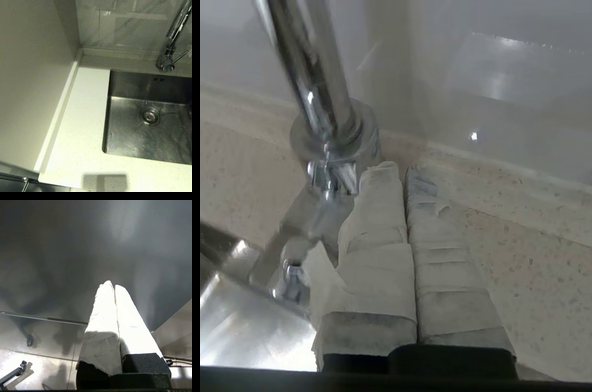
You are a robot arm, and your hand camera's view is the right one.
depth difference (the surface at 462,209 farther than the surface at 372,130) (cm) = 8
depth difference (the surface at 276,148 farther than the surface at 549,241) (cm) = 6
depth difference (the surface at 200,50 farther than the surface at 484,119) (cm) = 5
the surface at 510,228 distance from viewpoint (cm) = 26
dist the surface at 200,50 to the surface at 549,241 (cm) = 30
